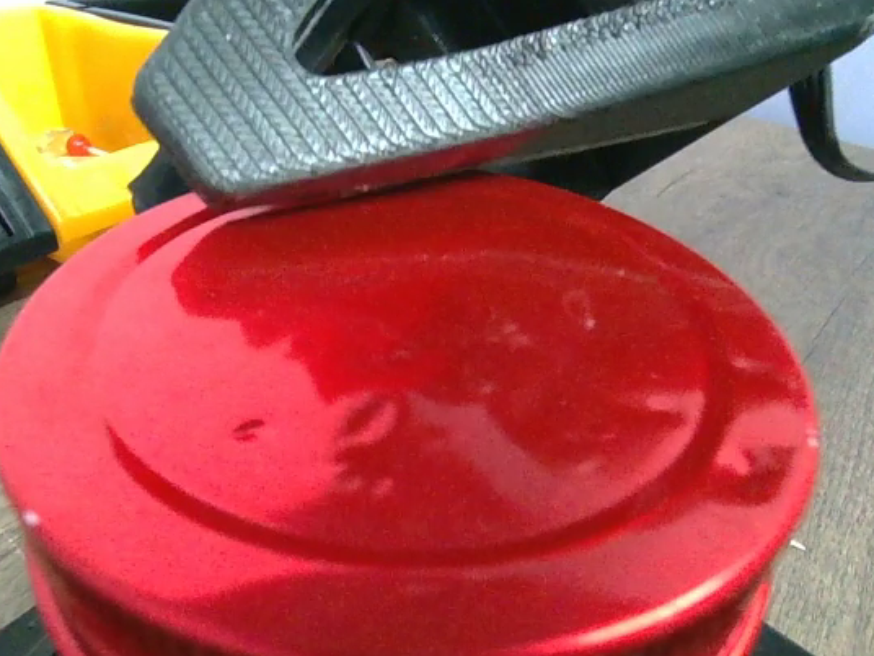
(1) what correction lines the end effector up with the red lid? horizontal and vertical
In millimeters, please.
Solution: Right 3 mm, then up 45 mm.
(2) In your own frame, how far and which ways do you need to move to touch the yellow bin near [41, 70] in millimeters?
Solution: Left 212 mm, then up 61 mm, then forward 361 mm.
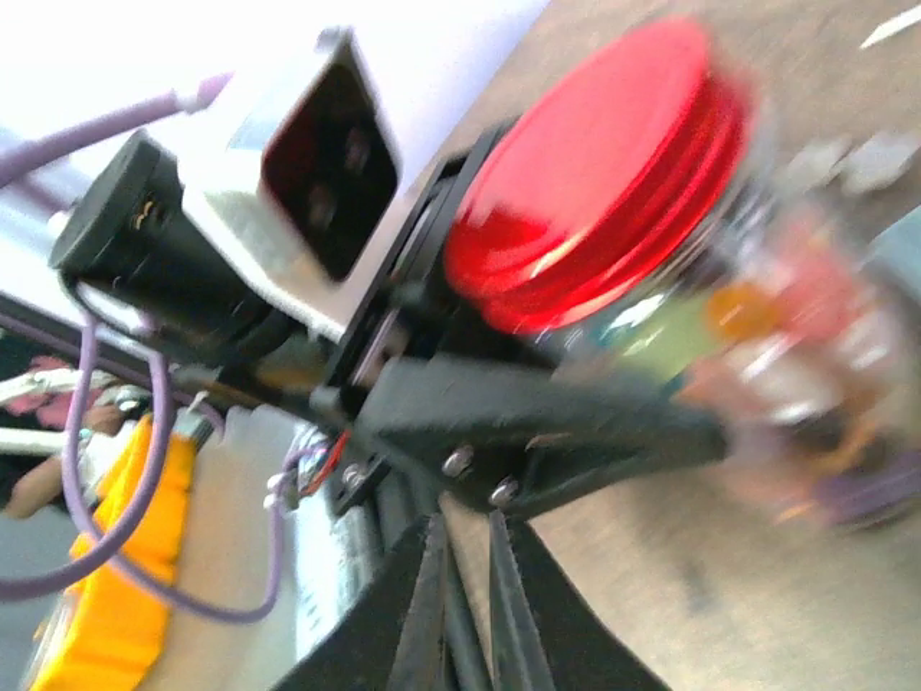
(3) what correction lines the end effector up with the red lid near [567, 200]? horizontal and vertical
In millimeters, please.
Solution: Right 18 mm, then up 52 mm.
